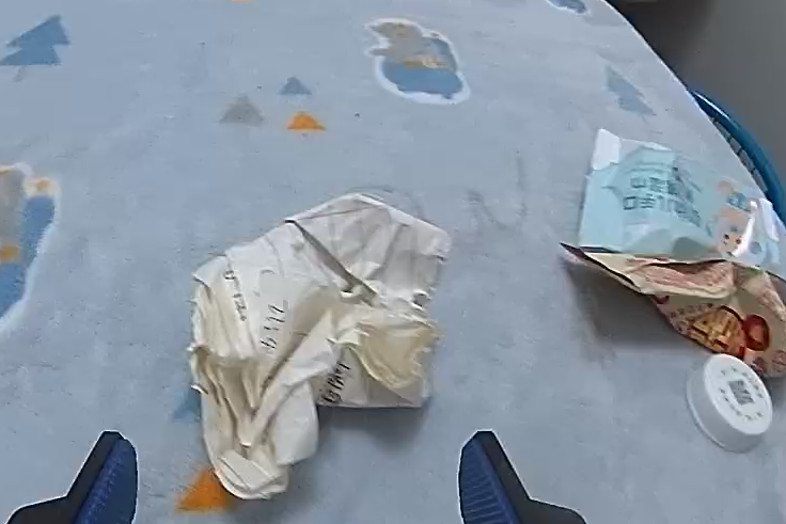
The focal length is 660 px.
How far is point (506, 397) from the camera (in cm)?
20.4
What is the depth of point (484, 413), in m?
0.199
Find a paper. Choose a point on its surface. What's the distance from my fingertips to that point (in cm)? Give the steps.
Where the fingertips would meet: pixel (296, 469), depth ≈ 13.1 cm
Paper: pixel (308, 314), depth ≈ 16.9 cm
Ahead = object depth - fingertip depth = 16.9 - 13.1 = 3.8 cm
Right of the fingertips ≈ 0.3 cm
Down from the fingertips ≈ -3.1 cm
Straight-line distance = √(ahead² + right² + down²) = √(3.8² + 0.3² + (-3.1)²) = 4.9 cm
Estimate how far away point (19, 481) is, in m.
0.159
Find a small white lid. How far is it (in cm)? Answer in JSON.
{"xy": [729, 400], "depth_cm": 20.4}
